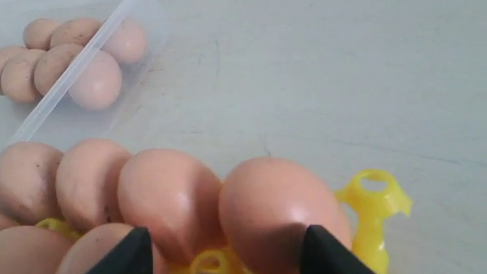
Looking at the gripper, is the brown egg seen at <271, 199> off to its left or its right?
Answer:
Right for the brown egg seen at <271, 199>.
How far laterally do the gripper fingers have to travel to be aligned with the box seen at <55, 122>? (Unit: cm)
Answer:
For the box seen at <55, 122>: 12 cm to the left.
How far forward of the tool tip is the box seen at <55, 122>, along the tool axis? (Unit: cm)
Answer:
18 cm forward.
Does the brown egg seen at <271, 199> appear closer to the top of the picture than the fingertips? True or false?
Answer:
True.
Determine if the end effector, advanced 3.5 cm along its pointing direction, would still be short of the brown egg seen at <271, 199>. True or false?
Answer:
False.
